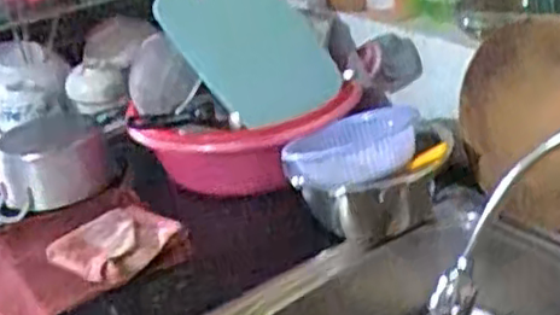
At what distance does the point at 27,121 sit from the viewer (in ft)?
4.784

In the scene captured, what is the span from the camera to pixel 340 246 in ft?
3.530

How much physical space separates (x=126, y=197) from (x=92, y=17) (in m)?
0.441

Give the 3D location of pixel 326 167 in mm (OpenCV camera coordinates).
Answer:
(60, 12, 1031)

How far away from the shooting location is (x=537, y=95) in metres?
0.979

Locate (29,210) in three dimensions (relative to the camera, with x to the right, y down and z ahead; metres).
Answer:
(-0.394, 0.084, 1.325)

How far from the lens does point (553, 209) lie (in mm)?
976

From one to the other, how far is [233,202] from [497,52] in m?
0.484

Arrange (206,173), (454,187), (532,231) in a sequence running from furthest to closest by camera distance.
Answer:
(206,173) > (454,187) > (532,231)

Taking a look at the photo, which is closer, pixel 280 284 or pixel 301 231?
pixel 280 284

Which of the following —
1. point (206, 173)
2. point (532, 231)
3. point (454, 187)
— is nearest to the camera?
point (532, 231)

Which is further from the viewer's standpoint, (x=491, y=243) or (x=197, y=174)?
(x=197, y=174)

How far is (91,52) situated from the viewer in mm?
1717

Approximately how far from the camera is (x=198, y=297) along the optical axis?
110.2 centimetres

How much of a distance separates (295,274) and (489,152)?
0.310 meters

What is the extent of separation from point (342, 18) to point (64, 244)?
548mm

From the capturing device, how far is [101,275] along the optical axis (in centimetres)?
108.4

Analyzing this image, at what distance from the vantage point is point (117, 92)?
1486mm

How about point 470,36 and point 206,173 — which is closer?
point 470,36

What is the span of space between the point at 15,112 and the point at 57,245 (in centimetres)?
38.0

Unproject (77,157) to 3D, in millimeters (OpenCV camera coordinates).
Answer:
(-313, 0, 1298)

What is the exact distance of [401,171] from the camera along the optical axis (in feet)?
3.275

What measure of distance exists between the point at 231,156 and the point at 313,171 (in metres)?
0.199
